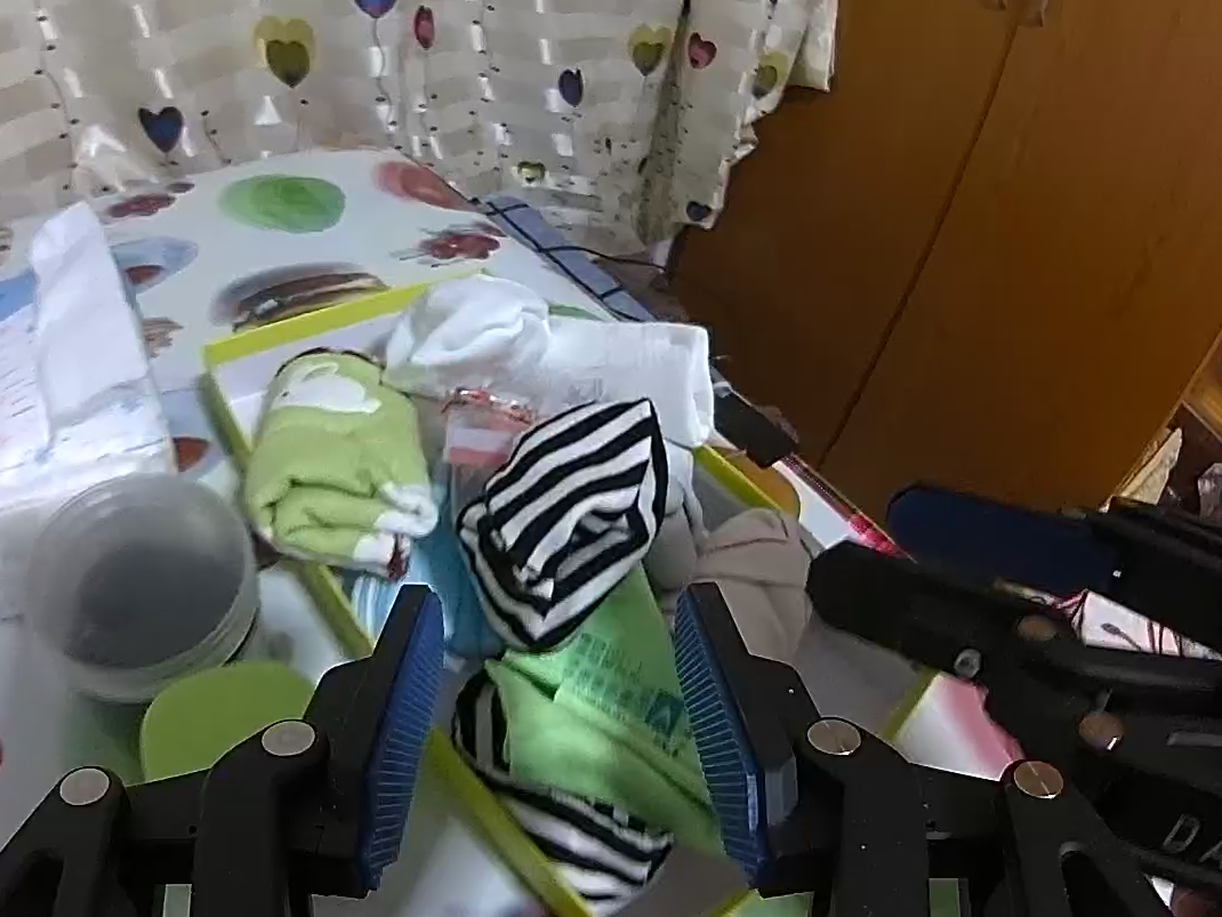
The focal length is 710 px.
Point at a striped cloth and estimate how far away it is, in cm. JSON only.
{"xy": [565, 519], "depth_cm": 17.5}
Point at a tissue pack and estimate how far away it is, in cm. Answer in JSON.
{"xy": [51, 404], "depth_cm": 17.4}
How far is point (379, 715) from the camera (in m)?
0.084
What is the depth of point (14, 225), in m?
0.384
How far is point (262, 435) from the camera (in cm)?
21.9
